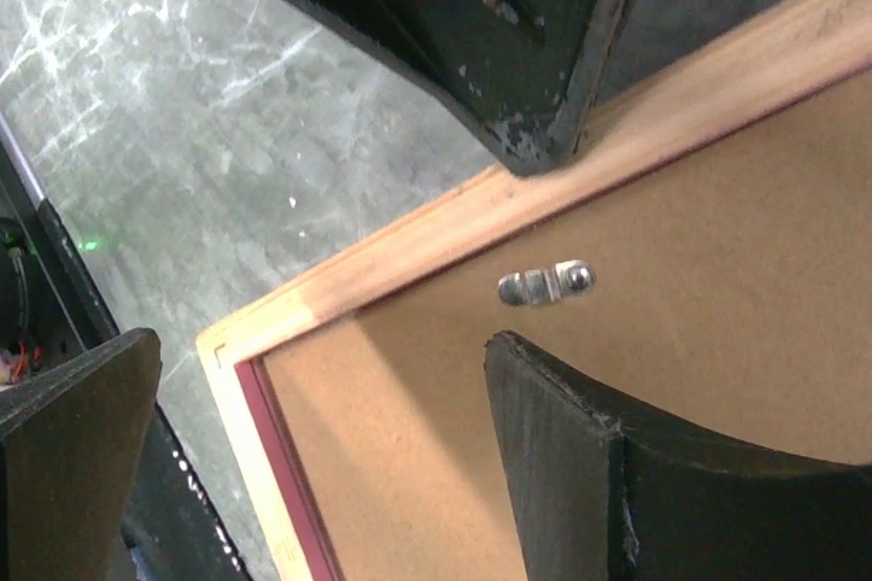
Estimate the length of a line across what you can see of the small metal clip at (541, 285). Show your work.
Actual size ≈ 2.3 cm
Edges: (498, 296), (592, 274)
Size in the image = √((592 − 498)² + (296 − 274)²) = 97 px
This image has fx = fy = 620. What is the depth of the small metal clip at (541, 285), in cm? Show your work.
Depth = focal length × actual size / size in the image = 620 × 2.3 / 97 = 14.7 cm
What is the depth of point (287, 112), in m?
0.200
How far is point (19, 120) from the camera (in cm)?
30.7
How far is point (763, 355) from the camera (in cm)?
12.1
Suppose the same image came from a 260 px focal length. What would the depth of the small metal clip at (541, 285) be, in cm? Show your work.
Depth = focal length × actual size / size in the image = 260 × 2.3 / 97 = 6.2 cm
